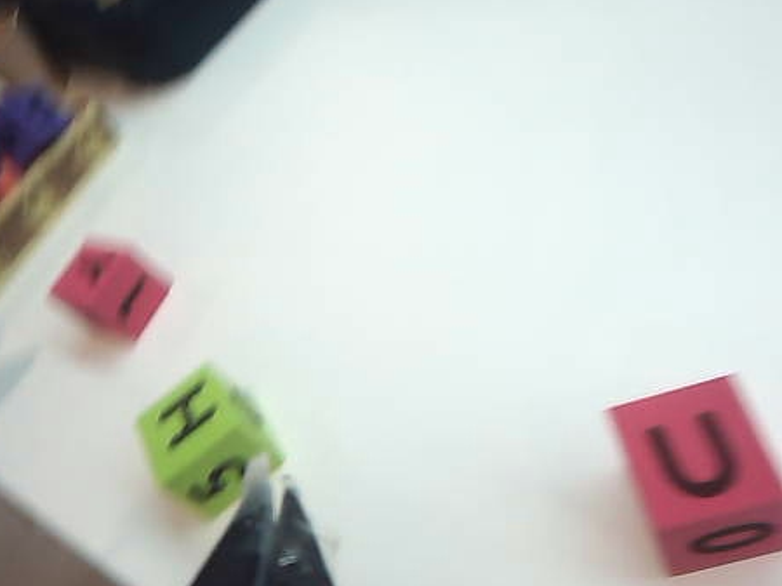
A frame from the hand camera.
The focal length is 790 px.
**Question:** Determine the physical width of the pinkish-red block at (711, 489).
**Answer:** Approx. 4.6 cm

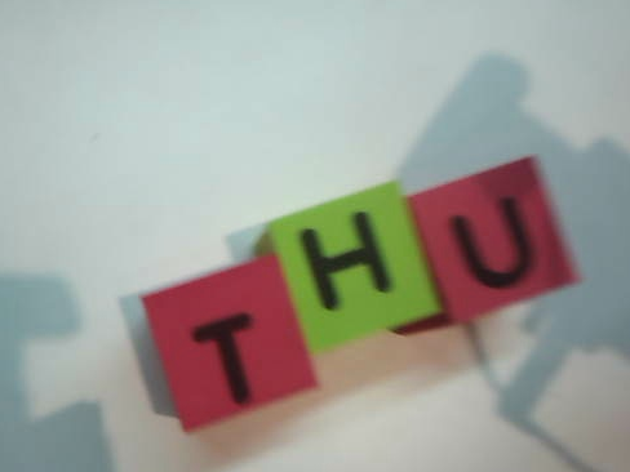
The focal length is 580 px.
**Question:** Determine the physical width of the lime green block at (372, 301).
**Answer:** Approx. 4.9 cm

